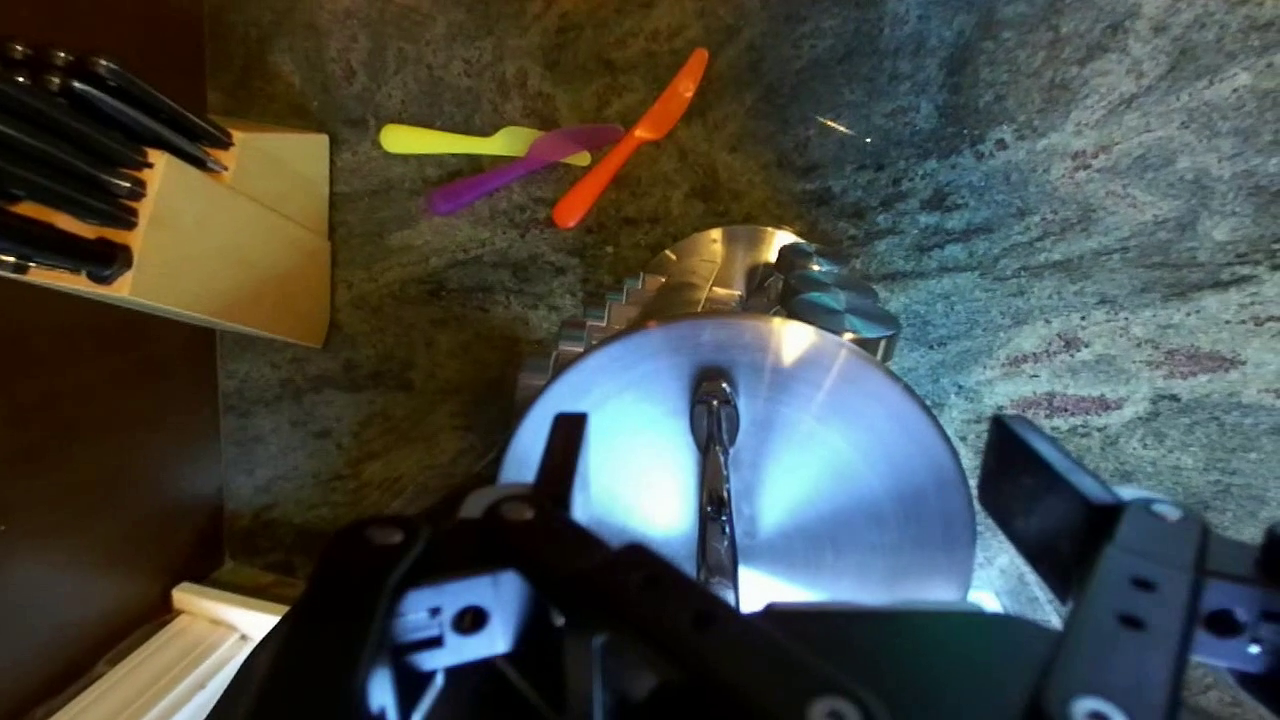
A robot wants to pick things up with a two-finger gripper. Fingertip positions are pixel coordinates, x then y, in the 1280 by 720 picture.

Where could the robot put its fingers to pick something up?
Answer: [[666, 475], [764, 479]]

